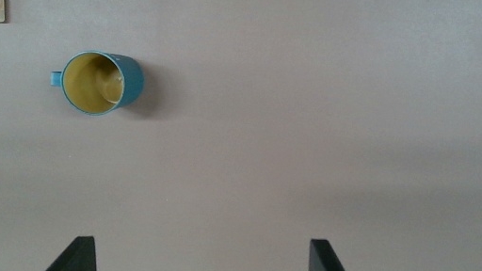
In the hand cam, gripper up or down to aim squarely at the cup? Up
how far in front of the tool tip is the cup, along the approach 0.397m
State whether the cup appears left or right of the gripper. Left
